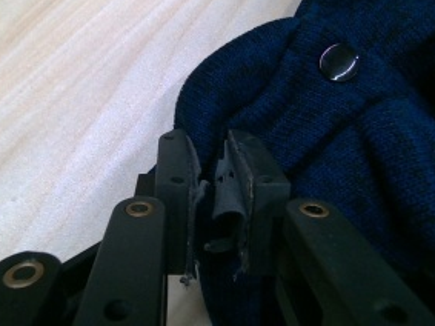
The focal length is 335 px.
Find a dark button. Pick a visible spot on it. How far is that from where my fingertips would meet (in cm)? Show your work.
Where the fingertips would meet: at (208, 163), depth ≈ 11.4 cm
Dark button: at (337, 62), depth ≈ 9.1 cm
Forward = object depth − fingertip depth = 9.1 − 11.4 = -2.3 cm
Right of the fingertips ≈ 3.4 cm
Down from the fingertips ≈ -2.9 cm
Total distance = √(forward² + right² + down²) = √((-2.3)² + 3.4² + (-2.9)²) = 5.0 cm
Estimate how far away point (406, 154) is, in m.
0.09
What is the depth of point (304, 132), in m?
0.09
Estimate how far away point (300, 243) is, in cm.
6.1
